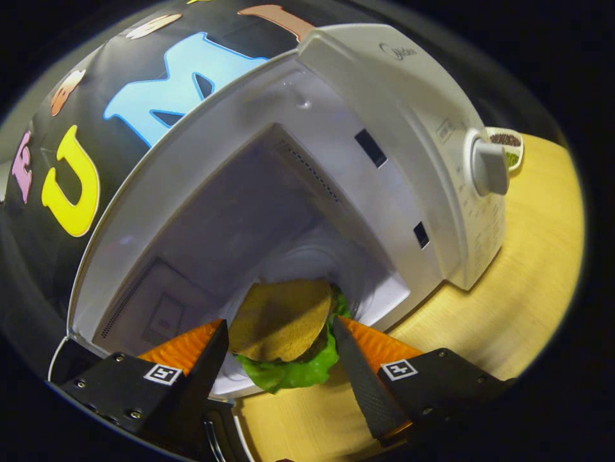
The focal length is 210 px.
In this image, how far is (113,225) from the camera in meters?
0.074

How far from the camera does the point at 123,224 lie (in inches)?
2.99

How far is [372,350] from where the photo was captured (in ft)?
0.297

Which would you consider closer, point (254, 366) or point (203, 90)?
point (254, 366)

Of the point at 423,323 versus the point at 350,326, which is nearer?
the point at 350,326

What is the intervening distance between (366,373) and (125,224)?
14.4cm

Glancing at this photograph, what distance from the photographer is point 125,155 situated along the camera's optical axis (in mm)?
318

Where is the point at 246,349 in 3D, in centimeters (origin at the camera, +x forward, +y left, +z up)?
(13.6, 4.5, -10.7)

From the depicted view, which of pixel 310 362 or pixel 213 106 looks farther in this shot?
pixel 310 362

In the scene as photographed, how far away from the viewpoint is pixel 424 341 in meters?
0.137

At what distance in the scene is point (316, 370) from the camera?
108 mm

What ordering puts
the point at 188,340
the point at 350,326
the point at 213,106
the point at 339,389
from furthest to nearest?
the point at 339,389, the point at 350,326, the point at 188,340, the point at 213,106

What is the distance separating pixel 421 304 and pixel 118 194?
0.239m

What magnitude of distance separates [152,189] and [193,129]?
0.037 m

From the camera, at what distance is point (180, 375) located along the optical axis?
54mm

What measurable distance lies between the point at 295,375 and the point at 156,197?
14.8cm

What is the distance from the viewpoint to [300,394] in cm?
15.4

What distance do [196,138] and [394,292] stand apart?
0.181m

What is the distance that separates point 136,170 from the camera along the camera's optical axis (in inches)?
2.71

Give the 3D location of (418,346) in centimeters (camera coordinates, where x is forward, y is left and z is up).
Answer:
(13.6, -10.1, -11.1)

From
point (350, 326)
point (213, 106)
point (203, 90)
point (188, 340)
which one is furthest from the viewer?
point (203, 90)

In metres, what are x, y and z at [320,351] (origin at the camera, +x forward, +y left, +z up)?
(0.116, -0.011, -0.089)

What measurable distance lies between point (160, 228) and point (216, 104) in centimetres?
7.3
